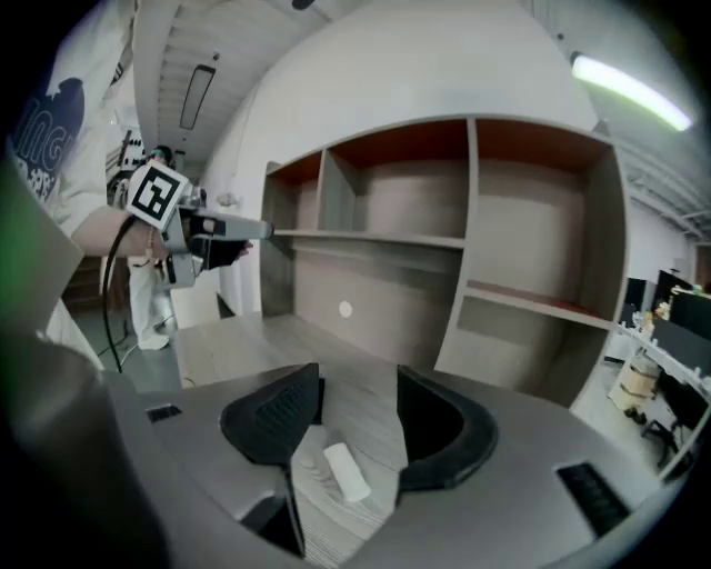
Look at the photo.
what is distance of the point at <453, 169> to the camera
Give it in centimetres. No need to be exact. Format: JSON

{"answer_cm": 30}

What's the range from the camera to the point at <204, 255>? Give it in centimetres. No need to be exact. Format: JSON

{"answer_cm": 19}

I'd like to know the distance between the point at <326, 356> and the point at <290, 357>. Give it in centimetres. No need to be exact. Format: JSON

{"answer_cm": 10}

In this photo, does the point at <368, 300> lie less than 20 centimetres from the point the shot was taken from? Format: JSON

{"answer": false}

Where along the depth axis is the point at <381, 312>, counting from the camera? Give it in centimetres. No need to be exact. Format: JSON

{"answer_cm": 45}

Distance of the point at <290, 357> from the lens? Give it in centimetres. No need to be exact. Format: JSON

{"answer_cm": 42}

